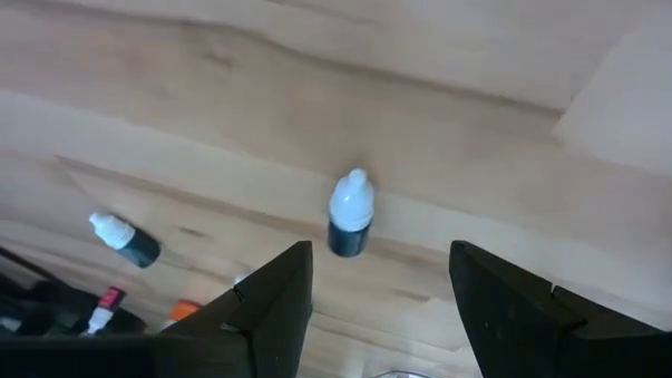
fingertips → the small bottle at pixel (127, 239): 8 in.
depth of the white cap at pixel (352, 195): 5 in.
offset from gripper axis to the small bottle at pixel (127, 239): 6 in to the left, 2 in down.
